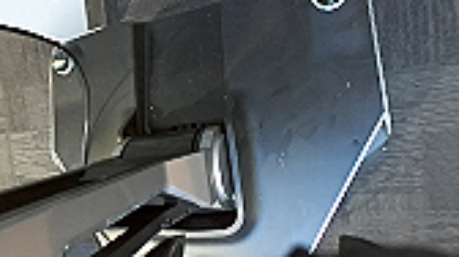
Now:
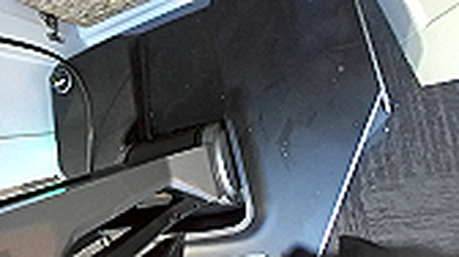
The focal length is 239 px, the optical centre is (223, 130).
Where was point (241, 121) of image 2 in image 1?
[241, 127]
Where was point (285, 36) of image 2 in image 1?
[295, 45]
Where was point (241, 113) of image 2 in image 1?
[242, 118]
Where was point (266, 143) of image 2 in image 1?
[263, 151]
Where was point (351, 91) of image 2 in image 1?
[354, 109]
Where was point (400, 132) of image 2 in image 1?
[396, 149]
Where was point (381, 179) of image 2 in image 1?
[371, 192]
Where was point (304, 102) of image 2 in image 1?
[307, 114]
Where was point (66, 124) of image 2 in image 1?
[64, 107]
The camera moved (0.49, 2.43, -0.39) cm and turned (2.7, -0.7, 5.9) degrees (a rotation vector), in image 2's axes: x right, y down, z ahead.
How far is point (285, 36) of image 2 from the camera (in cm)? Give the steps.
Match in image 1: (295, 45)
Lens distortion: small
Corrected for the turn = (295, 45) rotated by (-2.7, 0.7, -5.9) degrees = (289, 50)
Disparity in y = 50 - 36 = 14 px
Pixels from centre = 50 - 130 = -80 px
Depth = (focal length * move down - pixels from centre * move ahead) / disparity = (239 * 2.43 - (-80) * (-0.39)) / 14 = (580.77 - 31.2) / 14 = 549.57 / 14 = 39.3 cm
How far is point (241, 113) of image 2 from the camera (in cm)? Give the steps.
Match in image 1: (242, 118)
Lens distortion: small
Corrected for the turn = (242, 118) rotated by (-2.7, 0.7, -5.9) degrees = (244, 127)
Disparity in y = 127 - 113 = 14 px
Pixels from centre = 127 - 130 = -3 px
Depth = (focal length * move down - pixels from centre * move ahead) / disparity = (239 * 2.43 - (-3) * (-0.39)) / 14 = (580.77 - 1.17) / 14 = 579.6 / 14 = 41.4 cm
